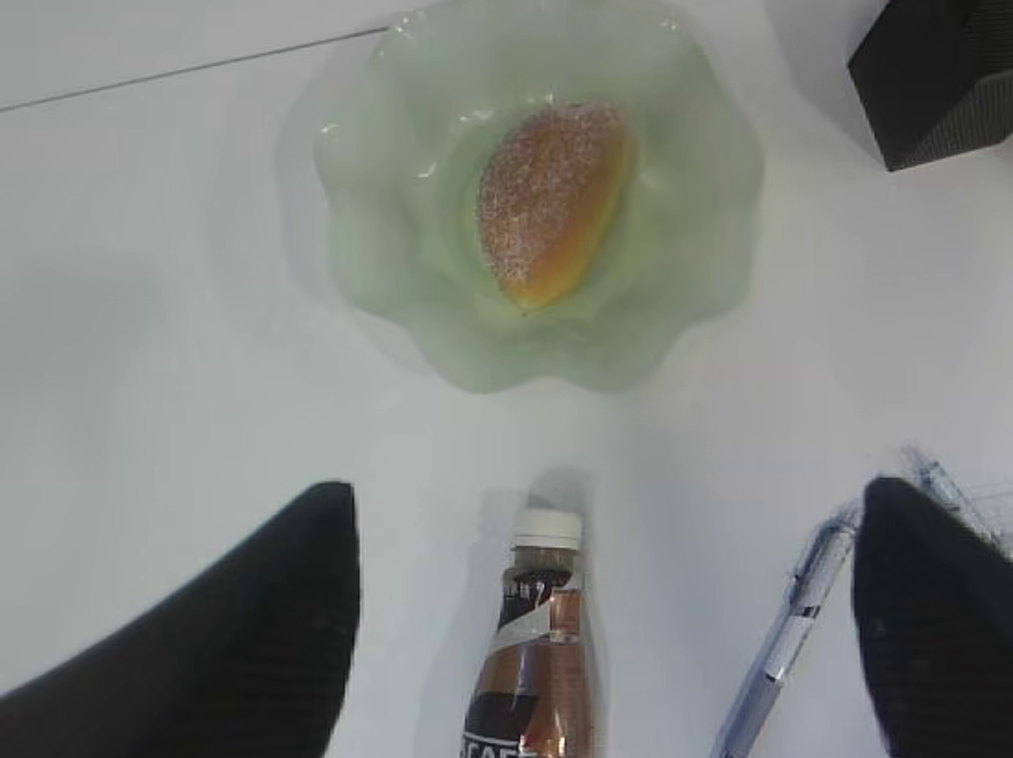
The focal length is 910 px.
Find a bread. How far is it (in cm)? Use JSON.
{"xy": [550, 179], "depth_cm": 42.7}
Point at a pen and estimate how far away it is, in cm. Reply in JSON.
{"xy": [825, 552], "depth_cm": 45.4}
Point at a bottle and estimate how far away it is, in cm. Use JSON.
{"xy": [526, 727], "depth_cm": 37.9}
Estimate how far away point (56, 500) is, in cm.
44.0
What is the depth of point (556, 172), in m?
0.428
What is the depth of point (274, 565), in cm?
9.4
